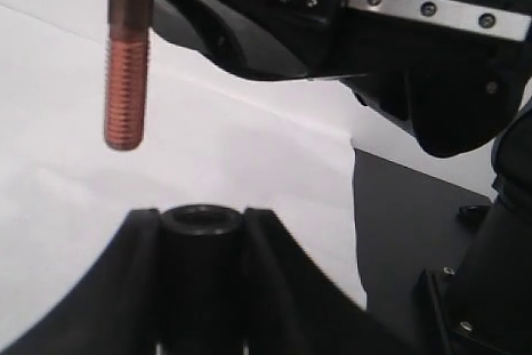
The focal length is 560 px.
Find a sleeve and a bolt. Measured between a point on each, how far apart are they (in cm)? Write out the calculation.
Sleeve: pixel (199, 303), depth ≈ 9.8 cm
Bolt: pixel (127, 18), depth ≈ 11.4 cm
Difference in the image plane ≈ 5.3 cm
Depth difference = 11.4 - 9.8 = 1.6 cm
Straight-line distance = √(difference in the image plane² + depth difference²) = √(5.3² + 1.6²) = 5.5 cm
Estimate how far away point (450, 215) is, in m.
0.60
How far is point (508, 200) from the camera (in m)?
0.37
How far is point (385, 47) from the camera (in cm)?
16.1
